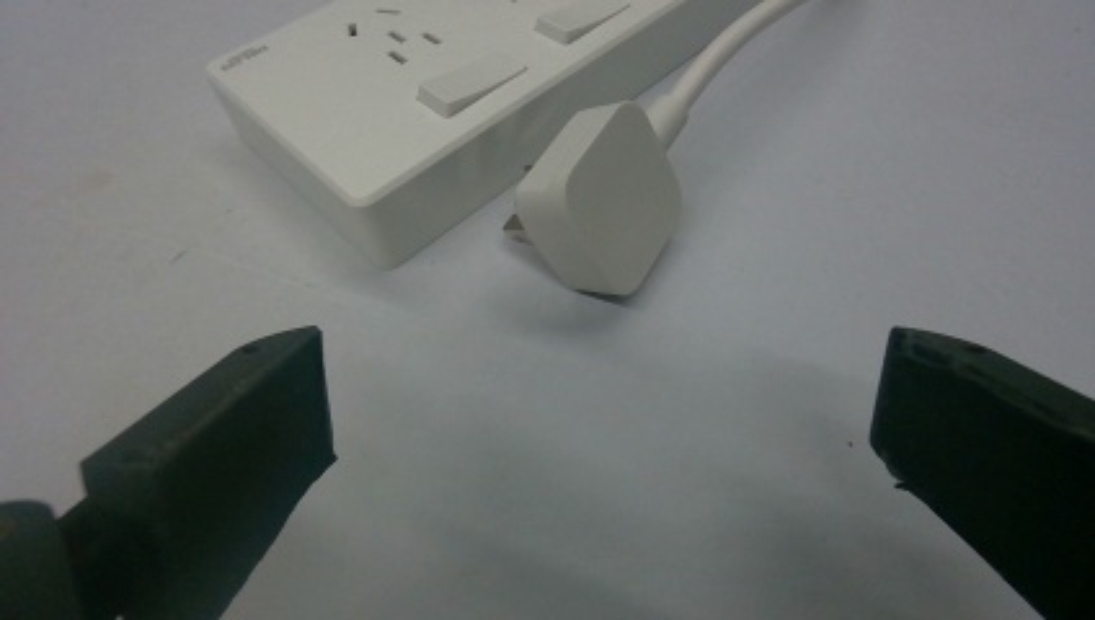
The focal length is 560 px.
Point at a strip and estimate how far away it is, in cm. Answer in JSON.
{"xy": [427, 89], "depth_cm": 14.9}
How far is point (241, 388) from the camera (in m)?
0.068
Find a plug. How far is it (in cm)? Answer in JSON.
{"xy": [600, 195], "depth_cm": 12.2}
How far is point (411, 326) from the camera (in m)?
0.140
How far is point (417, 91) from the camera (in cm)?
15.4
